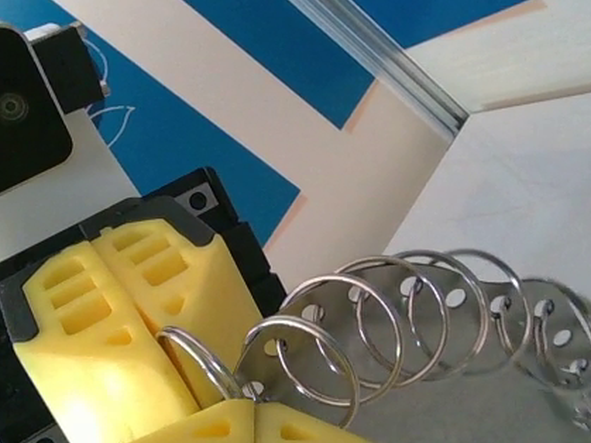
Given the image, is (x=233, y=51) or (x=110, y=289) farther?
(x=233, y=51)

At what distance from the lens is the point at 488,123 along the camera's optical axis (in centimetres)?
78.3

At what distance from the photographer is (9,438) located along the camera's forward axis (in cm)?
15.7

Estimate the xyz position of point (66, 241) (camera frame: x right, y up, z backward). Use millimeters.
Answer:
(-66, -6, -156)

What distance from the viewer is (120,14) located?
0.701m

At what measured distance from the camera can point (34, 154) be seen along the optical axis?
15.2cm

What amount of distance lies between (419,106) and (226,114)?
30.4 cm

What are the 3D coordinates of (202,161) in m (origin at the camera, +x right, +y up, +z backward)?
(-0.128, 0.082, -0.753)

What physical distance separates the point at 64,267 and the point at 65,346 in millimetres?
34

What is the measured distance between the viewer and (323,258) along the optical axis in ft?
2.716

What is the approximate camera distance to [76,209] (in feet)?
0.537

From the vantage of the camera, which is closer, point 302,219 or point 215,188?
point 215,188

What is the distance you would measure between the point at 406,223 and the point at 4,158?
682 mm

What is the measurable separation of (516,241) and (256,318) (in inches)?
20.74

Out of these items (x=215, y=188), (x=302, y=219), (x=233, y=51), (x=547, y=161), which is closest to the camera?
(x=215, y=188)

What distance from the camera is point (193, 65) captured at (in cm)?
74.2

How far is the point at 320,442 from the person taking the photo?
7.6cm

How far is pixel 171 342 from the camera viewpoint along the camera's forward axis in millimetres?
98

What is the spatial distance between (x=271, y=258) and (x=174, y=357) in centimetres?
70.2

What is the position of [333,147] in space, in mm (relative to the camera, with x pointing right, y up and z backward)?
(55, 109, -826)

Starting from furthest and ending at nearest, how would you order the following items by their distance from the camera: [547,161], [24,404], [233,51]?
1. [233,51]
2. [547,161]
3. [24,404]

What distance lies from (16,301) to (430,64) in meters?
0.776

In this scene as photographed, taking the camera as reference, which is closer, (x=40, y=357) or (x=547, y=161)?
(x=40, y=357)
